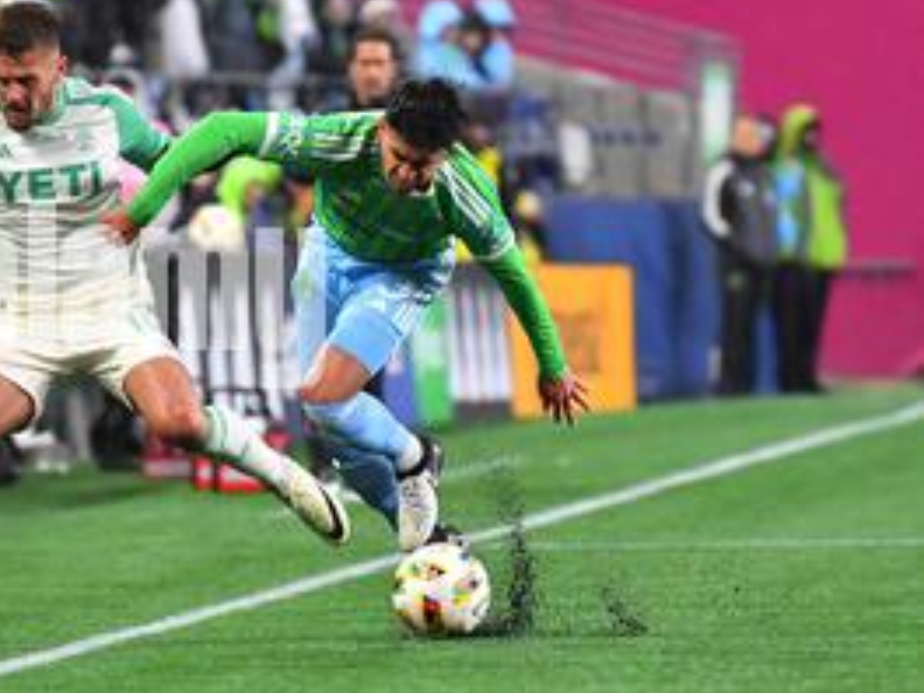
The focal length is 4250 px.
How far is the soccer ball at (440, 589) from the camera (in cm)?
1315.6
